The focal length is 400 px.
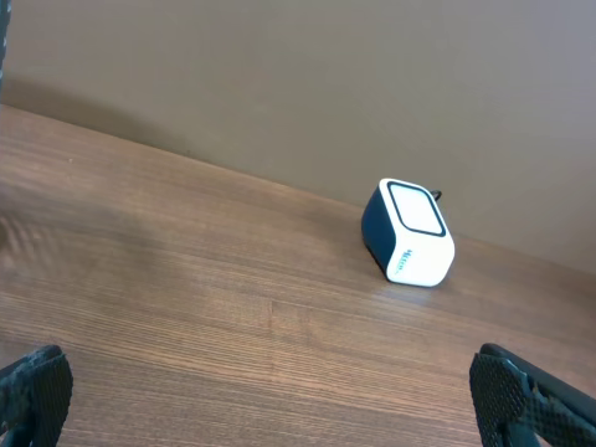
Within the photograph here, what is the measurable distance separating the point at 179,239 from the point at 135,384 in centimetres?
18.0

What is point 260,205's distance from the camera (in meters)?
0.545

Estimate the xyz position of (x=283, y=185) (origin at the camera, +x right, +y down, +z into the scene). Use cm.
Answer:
(-2.3, -5.9, 63.1)

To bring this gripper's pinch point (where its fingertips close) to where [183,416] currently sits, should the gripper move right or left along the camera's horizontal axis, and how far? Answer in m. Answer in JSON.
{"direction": "left", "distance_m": 0.068}

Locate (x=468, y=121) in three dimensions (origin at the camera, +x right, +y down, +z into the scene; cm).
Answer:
(25.2, -15.2, 61.2)

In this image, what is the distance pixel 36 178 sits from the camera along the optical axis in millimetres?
415

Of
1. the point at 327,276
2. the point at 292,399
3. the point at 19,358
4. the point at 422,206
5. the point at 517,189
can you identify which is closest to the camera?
the point at 19,358

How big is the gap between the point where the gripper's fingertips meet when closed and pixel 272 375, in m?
0.233

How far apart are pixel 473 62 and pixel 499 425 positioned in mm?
584

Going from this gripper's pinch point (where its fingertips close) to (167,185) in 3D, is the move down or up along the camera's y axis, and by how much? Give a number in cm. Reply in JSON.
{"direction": "up", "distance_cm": 8.2}

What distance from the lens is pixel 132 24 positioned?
504mm

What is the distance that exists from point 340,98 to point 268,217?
0.204 meters

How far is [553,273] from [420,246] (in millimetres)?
387

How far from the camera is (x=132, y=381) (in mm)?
263

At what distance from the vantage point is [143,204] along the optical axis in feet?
1.466

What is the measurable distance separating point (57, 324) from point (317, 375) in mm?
201

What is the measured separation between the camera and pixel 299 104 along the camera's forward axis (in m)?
0.577

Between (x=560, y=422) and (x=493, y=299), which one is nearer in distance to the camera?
(x=560, y=422)

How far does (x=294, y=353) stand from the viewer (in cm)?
34.0

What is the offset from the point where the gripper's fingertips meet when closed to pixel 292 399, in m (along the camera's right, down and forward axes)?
(0.002, 0.097, 0.205)

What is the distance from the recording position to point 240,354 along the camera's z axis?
0.317 m

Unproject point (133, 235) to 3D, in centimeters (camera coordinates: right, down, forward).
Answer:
(-16.5, 1.2, 39.3)

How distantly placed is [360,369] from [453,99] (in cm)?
42.2

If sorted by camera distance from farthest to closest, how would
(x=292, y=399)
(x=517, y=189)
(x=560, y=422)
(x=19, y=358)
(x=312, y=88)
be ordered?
(x=517, y=189)
(x=312, y=88)
(x=292, y=399)
(x=19, y=358)
(x=560, y=422)

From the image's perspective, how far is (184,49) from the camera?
1.723 ft

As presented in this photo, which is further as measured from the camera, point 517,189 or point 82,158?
point 517,189

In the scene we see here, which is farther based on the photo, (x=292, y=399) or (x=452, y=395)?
(x=452, y=395)
